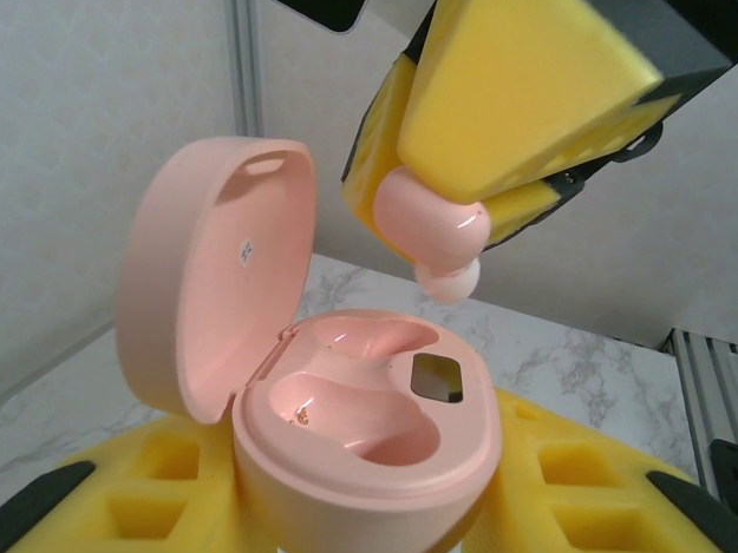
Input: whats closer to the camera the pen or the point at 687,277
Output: I don't see a pen.
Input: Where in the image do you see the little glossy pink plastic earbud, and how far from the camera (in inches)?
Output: 429,224, 3.1 in
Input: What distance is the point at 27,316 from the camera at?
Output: 20.9 in
